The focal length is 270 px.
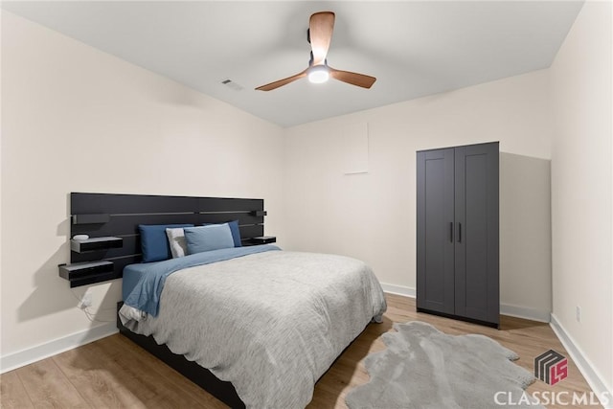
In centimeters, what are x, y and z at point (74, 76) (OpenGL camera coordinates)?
(-212, 117, -250)

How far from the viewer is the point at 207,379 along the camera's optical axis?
1.83 m

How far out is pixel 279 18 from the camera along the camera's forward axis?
2205 mm

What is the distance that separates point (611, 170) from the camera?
1.67 metres

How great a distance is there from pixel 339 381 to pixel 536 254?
267 cm

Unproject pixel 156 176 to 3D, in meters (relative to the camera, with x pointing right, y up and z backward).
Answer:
(-1.71, 0.32, -3.13)

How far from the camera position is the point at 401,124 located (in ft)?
12.9

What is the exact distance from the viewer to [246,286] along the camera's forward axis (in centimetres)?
193

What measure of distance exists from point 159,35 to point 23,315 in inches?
102

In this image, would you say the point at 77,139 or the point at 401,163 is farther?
the point at 401,163

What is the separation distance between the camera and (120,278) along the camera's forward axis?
2.77 meters

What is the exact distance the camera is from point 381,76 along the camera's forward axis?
10.5ft

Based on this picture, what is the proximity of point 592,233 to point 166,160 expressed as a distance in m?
3.96

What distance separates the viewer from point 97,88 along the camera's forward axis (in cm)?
265

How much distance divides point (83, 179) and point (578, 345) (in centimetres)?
447

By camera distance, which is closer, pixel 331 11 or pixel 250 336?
pixel 250 336

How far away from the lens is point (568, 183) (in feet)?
7.92

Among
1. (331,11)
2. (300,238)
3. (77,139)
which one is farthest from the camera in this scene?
(300,238)

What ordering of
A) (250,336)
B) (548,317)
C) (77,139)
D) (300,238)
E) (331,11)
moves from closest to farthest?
(250,336), (331,11), (77,139), (548,317), (300,238)

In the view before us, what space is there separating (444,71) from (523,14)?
3.01ft

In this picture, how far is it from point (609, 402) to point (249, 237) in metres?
3.89

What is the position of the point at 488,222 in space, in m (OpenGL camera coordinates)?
(1.93, -0.19, -2.90)

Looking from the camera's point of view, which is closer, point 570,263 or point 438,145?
point 570,263
